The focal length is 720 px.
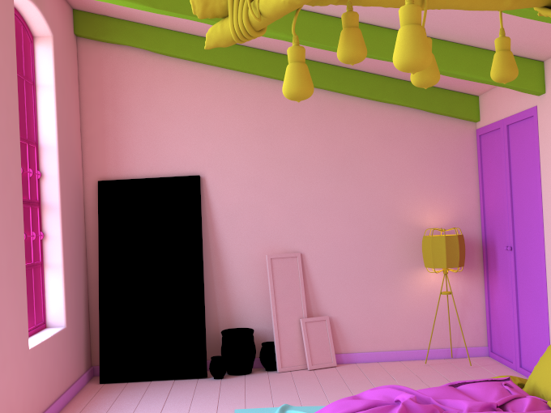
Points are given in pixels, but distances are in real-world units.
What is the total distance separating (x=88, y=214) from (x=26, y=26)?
2.22 meters

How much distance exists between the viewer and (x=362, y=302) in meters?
8.17

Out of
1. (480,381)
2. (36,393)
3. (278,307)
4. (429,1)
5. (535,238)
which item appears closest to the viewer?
(429,1)

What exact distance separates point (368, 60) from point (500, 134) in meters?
1.58

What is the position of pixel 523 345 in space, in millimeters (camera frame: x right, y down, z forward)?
(2457, 1377, 7216)

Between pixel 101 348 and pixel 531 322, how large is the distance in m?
4.39

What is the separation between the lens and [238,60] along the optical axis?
8.03 meters

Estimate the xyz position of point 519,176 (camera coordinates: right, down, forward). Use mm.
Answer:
(2381, -296, 7118)

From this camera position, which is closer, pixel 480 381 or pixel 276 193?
pixel 480 381

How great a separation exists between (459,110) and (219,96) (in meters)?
2.70

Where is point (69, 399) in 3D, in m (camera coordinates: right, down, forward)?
(-1.99, 1.86, 6.84)

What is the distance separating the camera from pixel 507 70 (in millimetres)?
2745

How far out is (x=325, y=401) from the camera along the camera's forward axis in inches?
256

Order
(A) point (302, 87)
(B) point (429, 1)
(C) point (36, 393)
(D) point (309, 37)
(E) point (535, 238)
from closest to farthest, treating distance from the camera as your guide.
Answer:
(A) point (302, 87), (B) point (429, 1), (C) point (36, 393), (D) point (309, 37), (E) point (535, 238)

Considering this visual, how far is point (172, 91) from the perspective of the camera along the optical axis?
812cm

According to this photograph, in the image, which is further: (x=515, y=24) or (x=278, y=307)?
(x=278, y=307)

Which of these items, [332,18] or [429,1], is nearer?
[429,1]

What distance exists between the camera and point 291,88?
7.45 feet

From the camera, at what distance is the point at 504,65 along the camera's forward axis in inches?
108

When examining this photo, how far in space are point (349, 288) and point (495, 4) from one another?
18.8 feet

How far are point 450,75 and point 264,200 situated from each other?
2613 mm

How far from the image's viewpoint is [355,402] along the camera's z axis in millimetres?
4834

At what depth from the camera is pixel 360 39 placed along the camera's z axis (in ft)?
7.92
